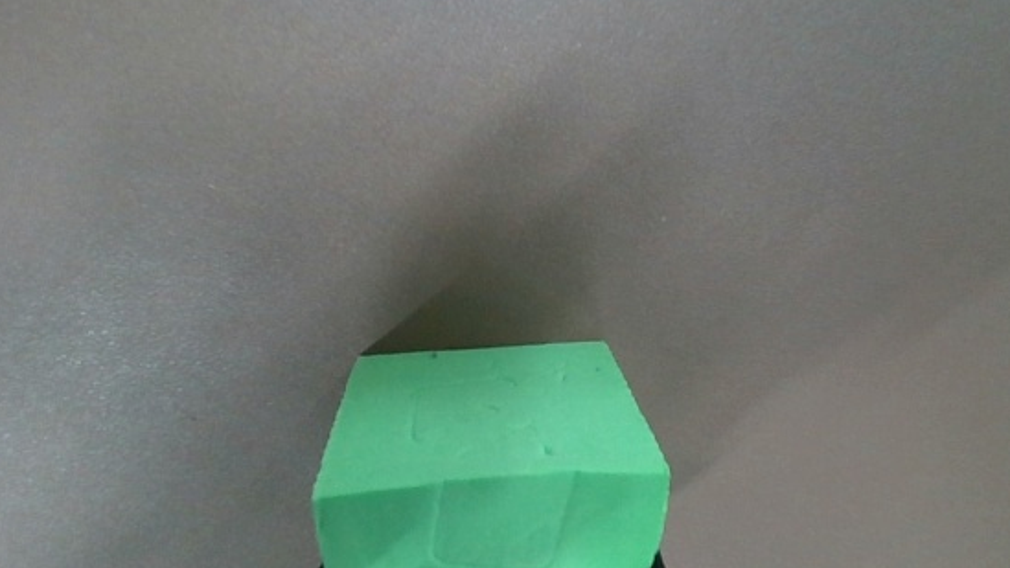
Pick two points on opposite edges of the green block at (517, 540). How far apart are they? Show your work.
Real size: about 6.0 cm
Endpoints: (323, 557), (660, 529)
Apparent size = sqrt((660 - 323)^2 + (557 - 529)^2) = 338 px
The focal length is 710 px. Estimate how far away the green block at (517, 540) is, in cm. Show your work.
Distance from the camera = focal length * real size / apparent size = 710 * 6.0 / 338 = 12.6 cm
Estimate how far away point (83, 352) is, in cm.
16.3
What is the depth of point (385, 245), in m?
0.162
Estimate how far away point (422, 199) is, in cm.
16.0
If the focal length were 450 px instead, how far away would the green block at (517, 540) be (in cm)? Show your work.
Distance from the camera = focal length * real size / apparent size = 450 * 6.0 / 338 = 8.0 cm
